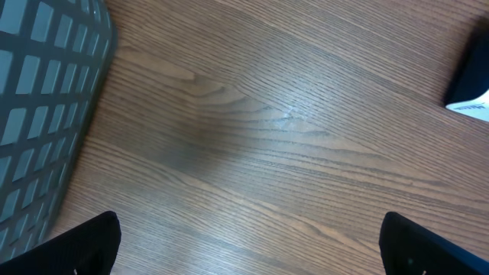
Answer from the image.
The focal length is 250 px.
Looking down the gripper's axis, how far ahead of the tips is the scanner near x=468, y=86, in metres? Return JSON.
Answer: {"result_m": 0.220}
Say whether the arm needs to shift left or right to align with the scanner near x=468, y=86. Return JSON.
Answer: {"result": "right"}
